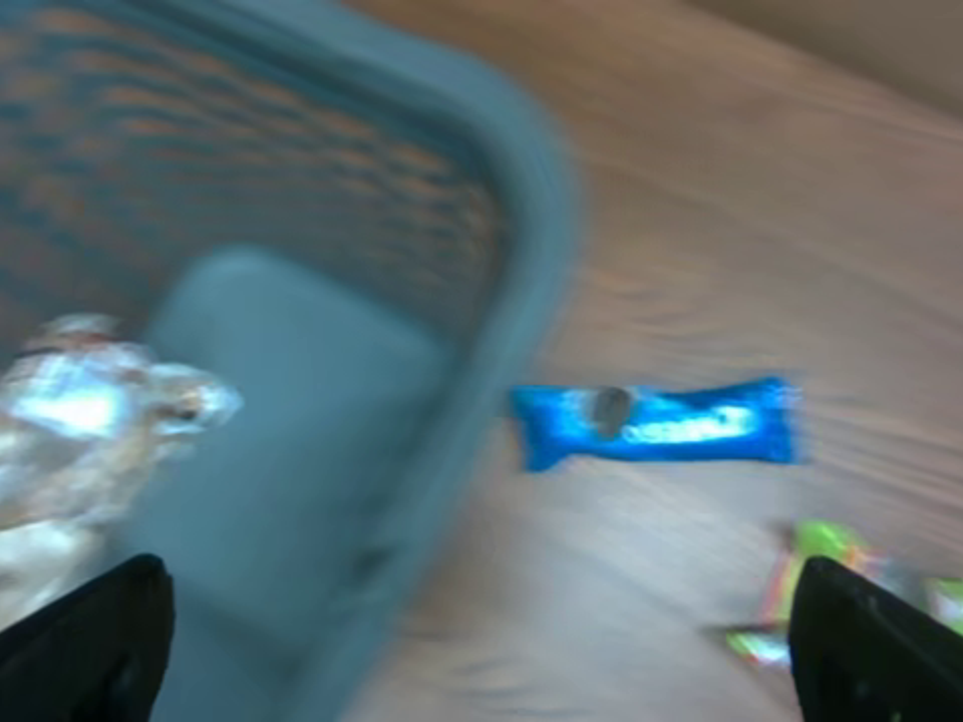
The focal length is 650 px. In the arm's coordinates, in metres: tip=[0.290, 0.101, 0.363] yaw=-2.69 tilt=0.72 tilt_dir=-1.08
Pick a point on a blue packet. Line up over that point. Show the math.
Blue packet: at (636, 422)
Where the gripper would land: (486, 548)
Offset right in the image ≈ 0.101 m
Offset up in the image ≈ 0.083 m
Image right, in the arm's axes = (cos(yaw), sin(yaw)) = (cos(-2.69), sin(-2.69)) = (-0.900, -0.436)
Image up, in the arm's axes = (-sin(yaw), cos(yaw)) = (0.436, -0.900)
Move = offset right × image right + offset up × image up = 0.101 × (-0.900, -0.436) + 0.083 × (0.436, -0.900) = (-0.055, -0.119) m
Target = tip + move = (0.290, 0.101) + (-0.055, -0.119) = (0.235, -0.018) m
Length of the move = √((-0.055)² + (-0.119)²) = 0.131 m
Lined up already (within 0.02 m)? 0.131 ≥ 0.02, so no
